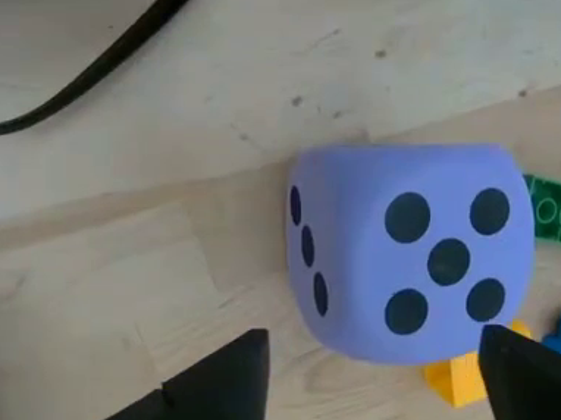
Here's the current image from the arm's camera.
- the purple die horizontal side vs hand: right
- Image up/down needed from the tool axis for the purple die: up
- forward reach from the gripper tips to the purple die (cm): 5
